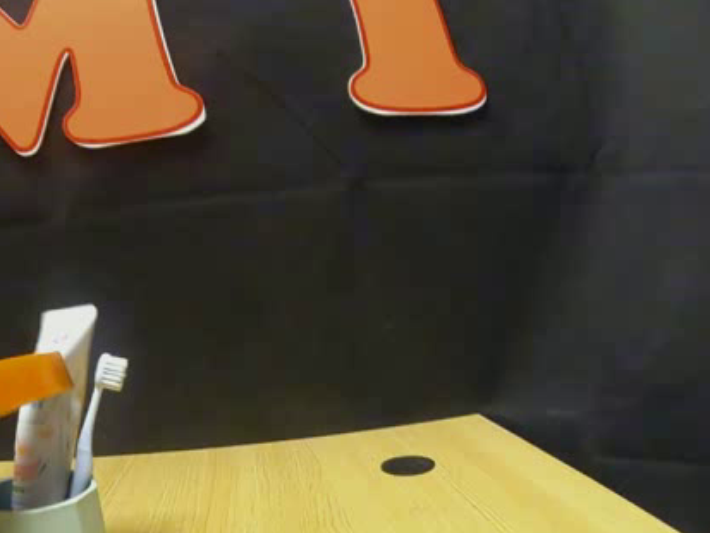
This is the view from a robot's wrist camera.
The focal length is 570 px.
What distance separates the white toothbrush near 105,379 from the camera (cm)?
28.4 centimeters
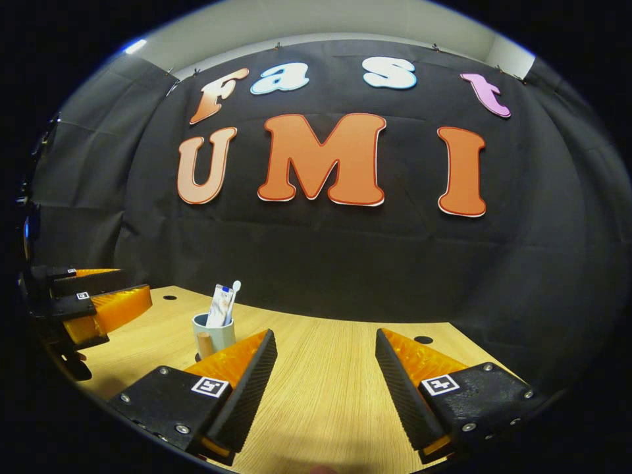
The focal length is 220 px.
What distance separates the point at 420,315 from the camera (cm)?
55.3 centimeters
